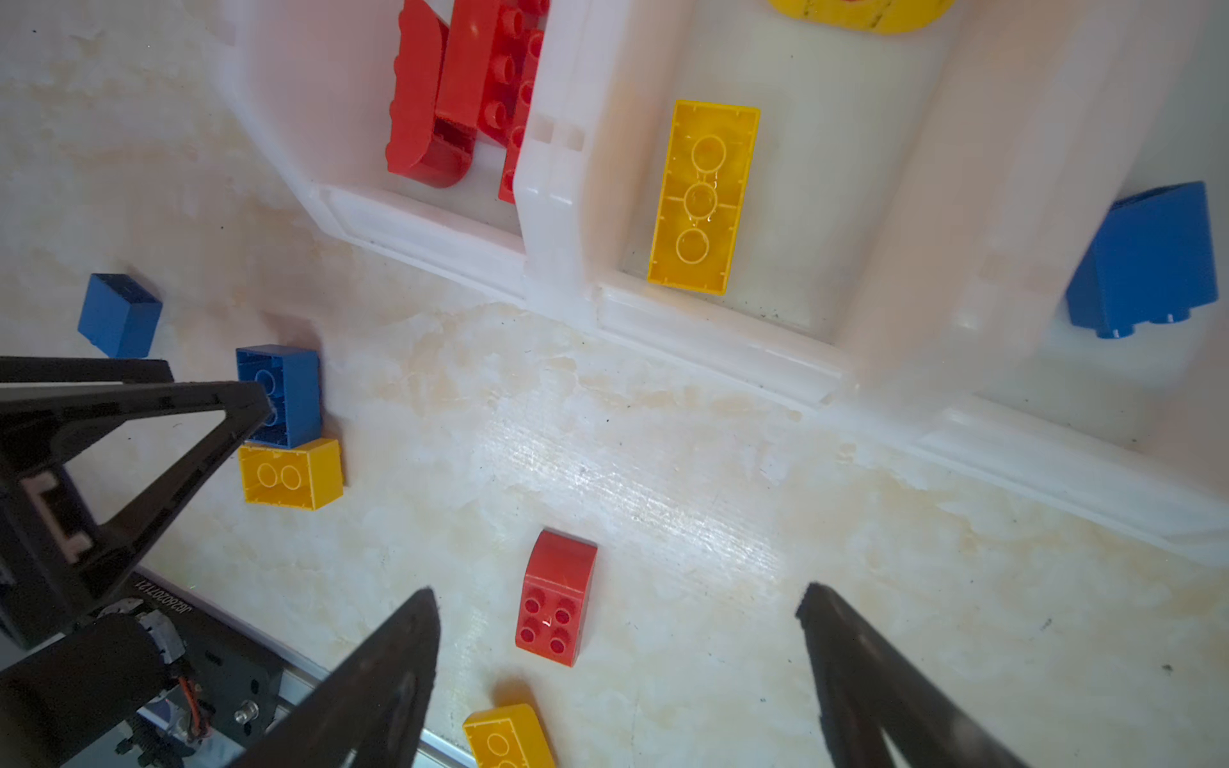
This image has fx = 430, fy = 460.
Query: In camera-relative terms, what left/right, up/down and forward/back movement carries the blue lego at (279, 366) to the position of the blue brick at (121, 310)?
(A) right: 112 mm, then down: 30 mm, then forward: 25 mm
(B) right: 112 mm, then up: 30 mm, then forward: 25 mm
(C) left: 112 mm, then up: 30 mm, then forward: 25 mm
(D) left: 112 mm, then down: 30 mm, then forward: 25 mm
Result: C
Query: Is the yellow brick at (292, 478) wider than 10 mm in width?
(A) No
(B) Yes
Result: B
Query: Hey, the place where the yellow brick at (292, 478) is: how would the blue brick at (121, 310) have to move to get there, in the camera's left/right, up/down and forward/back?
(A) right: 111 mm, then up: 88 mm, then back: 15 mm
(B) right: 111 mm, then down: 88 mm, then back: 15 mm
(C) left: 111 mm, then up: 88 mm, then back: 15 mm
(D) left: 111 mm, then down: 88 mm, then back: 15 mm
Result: B
